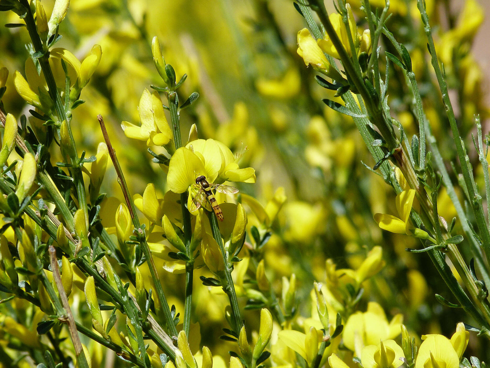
> What depth would a depth sensor at the camera report for the yellow flower near [205, 165]?
A: 189 millimeters
B: 390 millimeters
C: 132 millimeters
D: 272 millimeters
C: 132 millimeters
> Tell me the distance between the green stem near [185, 216] and the yellow flower near [205, 165]. Measure in mm.
11 millimeters.
> I need to know if the small green leaf near [341, 108] is closer than 200 millimeters to the camera.
A: Yes
B: No
A: Yes
> Find the distance between the hoverfly and the camera.
A: 195 millimeters
B: 128 millimeters
C: 55 millimeters
D: 84 millimeters
B: 128 millimeters
> Distance of the flower bud near [98, 171] from the lens?
A: 84 millimeters
B: 142 millimeters
B: 142 millimeters
> Tell me how far into the scene the green stem near [185, 216] sits, measured from the camera.
A: 129 millimeters
B: 1194 millimeters
C: 271 millimeters
D: 569 millimeters
A: 129 millimeters
